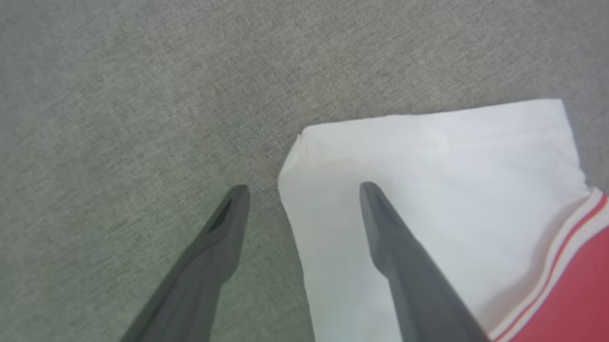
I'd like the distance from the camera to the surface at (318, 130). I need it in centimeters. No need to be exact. roughly 12 cm
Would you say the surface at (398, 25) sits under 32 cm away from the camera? yep
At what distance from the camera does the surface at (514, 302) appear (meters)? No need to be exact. roughly 0.12 m
